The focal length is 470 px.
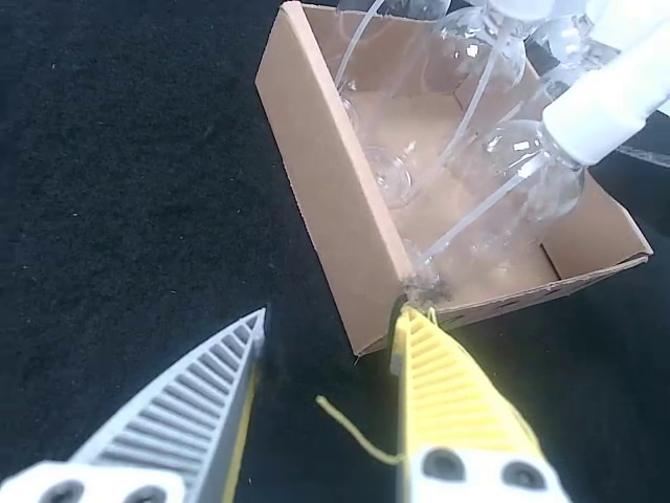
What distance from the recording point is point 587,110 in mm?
138

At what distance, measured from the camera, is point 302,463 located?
0.586ft

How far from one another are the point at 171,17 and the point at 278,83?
89mm

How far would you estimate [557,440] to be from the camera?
0.223m

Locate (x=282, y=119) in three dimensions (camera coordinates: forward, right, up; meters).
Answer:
(0.241, -0.021, 0.065)

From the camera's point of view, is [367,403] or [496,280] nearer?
[367,403]

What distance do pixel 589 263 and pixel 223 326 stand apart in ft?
0.652

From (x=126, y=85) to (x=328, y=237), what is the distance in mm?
128

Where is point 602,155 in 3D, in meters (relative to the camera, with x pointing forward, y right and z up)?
(0.143, 0.084, 0.028)

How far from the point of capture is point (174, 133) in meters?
0.234

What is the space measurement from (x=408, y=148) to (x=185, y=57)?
5.38 inches

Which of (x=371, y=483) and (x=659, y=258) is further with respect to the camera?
(x=659, y=258)

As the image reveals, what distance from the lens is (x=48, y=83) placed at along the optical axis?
0.222 metres

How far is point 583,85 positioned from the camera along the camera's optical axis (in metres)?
0.140

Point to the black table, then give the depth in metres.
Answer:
[126, 156], 0.218 metres

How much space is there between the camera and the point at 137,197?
21.0cm

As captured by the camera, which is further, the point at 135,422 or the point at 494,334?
the point at 494,334

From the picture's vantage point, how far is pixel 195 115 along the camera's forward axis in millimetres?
244
